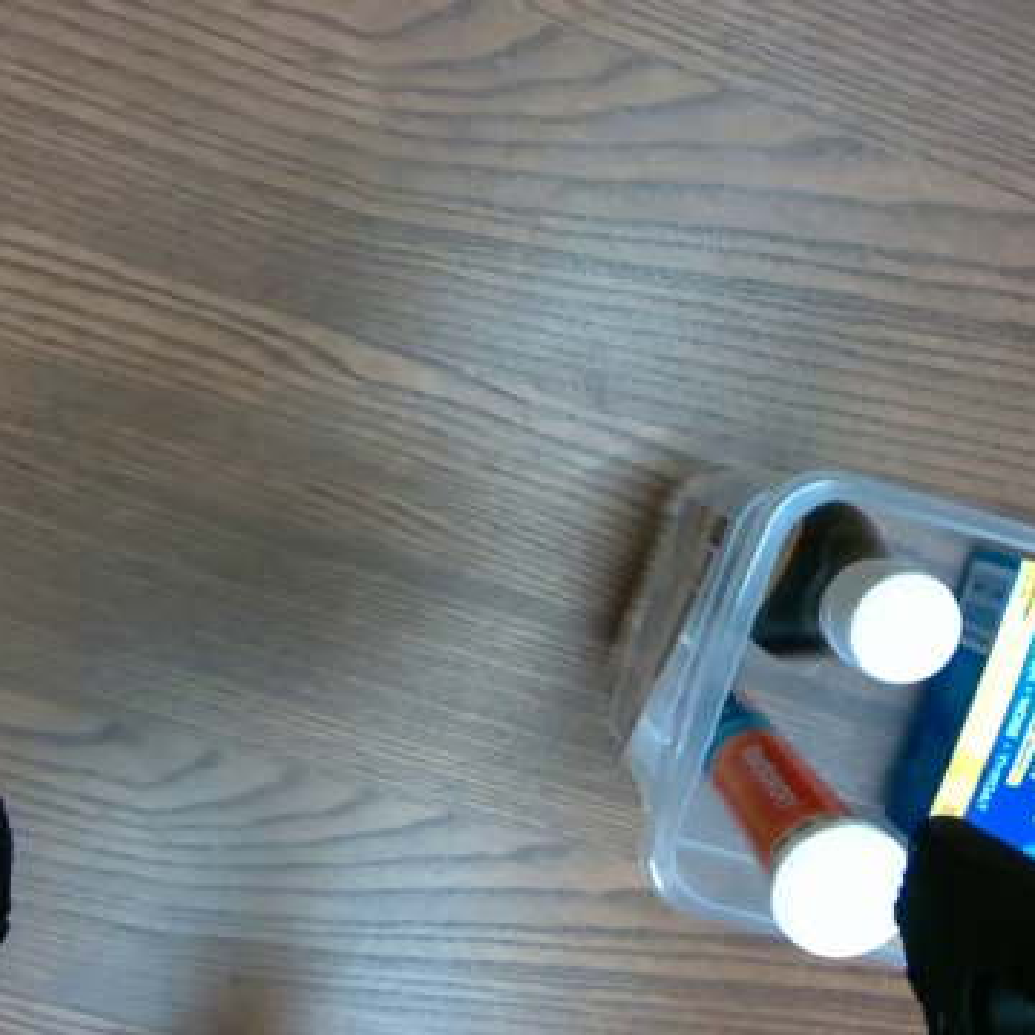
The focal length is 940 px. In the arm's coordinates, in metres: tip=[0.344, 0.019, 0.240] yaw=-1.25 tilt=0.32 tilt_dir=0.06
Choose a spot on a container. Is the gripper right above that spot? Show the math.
Container: at (840, 717)
Going straight down, the gripper lands at: (391, 510)
Offset right in the picture: about 0.177 m
Offset up in the picture: about -0.082 m
Picture right, in the arm's axes = (cos(yaw), sin(yaw)) = (cos(-1.25), sin(-1.25)) = (0.315, -0.949)
Picture up, in the arm's axes = (-sin(yaw), cos(yaw)) = (0.949, 0.315)
Move = offset right * picture right + offset up * picture up = 0.177 * (0.315, -0.949) + (-0.082) * (0.949, 0.315) = (-0.022, -0.194) m
Target = tip + move = (0.344, 0.019) + (-0.022, -0.194) = (0.322, -0.175) m
Distance to move = sqrt((-0.022)^2 + (-0.194)^2) = 0.195 m
Lined up (within 0.02 m)? 0.195 >= 0.02, so no
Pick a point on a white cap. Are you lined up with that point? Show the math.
White cap: at (886, 605)
Going straight down, the gripper lands at: (391, 510)
Offset right in the picture: about 0.123 m
Offset up in the picture: about -0.008 m
Picture right, in the arm's axes = (cos(yaw), sin(yaw)) = (cos(-1.25), sin(-1.25)) = (0.315, -0.949)
Picture up, in the arm's axes = (-sin(yaw), cos(yaw)) = (0.949, 0.315)
Move = offset right * picture right + offset up * picture up = 0.123 * (0.315, -0.949) + (-0.008) * (0.949, 0.315) = (0.031, -0.119) m
Target = tip + move = (0.344, 0.019) + (0.031, -0.119) = (0.375, -0.100) m
Distance to move = sqrt(0.031^2 + (-0.119)^2) = 0.123 m
Lined up (within 0.02 m)? 0.123 >= 0.02, so no
